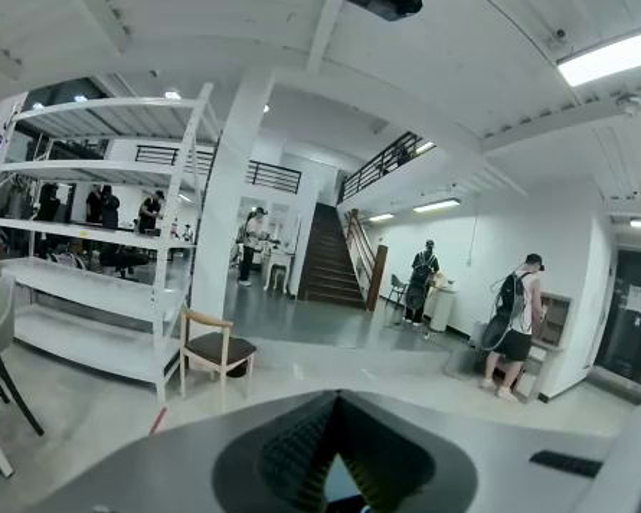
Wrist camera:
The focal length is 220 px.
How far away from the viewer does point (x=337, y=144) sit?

579 cm

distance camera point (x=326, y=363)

185 cm

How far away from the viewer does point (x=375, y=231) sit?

532 cm

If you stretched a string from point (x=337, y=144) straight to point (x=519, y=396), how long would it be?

653 cm

